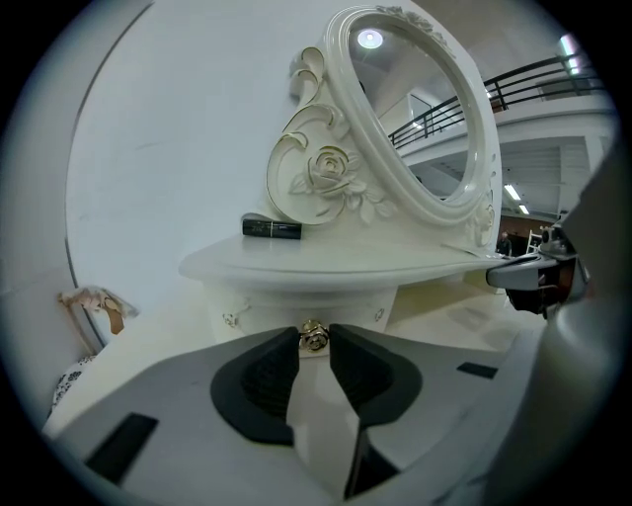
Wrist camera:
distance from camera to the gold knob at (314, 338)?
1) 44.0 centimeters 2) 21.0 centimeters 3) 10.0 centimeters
3) 10.0 centimeters
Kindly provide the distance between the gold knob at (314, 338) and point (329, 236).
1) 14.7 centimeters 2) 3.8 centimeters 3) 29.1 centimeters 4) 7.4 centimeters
1) 14.7 centimeters
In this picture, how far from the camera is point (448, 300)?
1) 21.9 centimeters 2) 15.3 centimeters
1) 21.9 centimeters
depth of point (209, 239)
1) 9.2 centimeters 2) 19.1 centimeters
2) 19.1 centimeters
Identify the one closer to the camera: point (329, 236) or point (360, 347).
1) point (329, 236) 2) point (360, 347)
2) point (360, 347)
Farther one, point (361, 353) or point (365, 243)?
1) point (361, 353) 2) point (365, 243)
2) point (365, 243)
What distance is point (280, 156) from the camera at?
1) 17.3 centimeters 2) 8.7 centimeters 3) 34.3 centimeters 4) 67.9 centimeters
1) 17.3 centimeters
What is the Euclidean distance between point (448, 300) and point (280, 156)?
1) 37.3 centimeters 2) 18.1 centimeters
1) 37.3 centimeters
